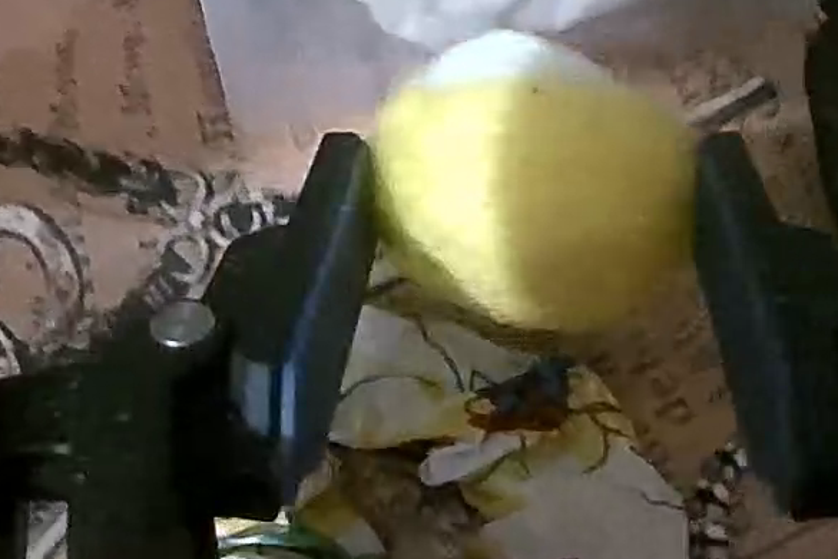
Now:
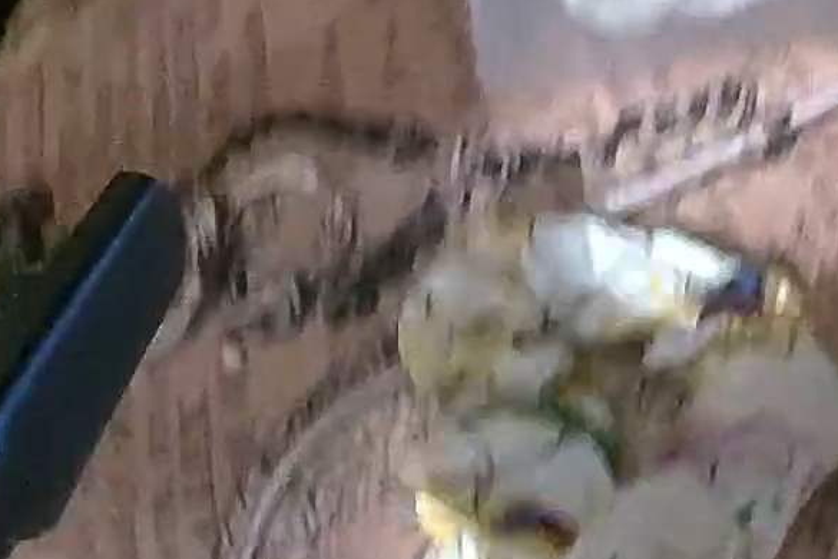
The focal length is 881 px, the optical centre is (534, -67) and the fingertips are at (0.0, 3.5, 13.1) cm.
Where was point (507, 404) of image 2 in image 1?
[251, 535]
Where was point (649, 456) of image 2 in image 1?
out of view
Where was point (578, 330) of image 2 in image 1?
[339, 431]
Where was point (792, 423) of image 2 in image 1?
out of view
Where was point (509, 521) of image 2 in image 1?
out of view
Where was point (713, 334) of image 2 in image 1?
[506, 450]
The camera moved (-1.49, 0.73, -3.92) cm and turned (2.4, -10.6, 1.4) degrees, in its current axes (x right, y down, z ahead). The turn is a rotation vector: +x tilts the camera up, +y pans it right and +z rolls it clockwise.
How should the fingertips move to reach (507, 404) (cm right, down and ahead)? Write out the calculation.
Match in image 1: (251, 535)
Lens distortion: too large to triangulate
Depth ≈ 14.0 cm
Right of the camera ≈ -0.5 cm
Down from the camera ≈ 8.3 cm
Offset = (right, down, depth) - fingertips = (-0.5, 8.3, 14.0) - (0.0, 3.5, 13.1) = (-0.5, 4.8, 0.9) cm
Between the fingers? no
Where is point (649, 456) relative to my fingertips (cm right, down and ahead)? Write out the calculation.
Match in image 1: out of view, so can't triangulate
Depth ≈ 13.4 cm
Right of the camera ≈ 2.0 cm
Down from the camera ≈ 9.2 cm
Offset = (right, down, depth) - fingertips = (2.0, 9.2, 13.4) - (0.0, 3.5, 13.1) = (2.0, 5.7, 0.3) cm
Between the fingers? no
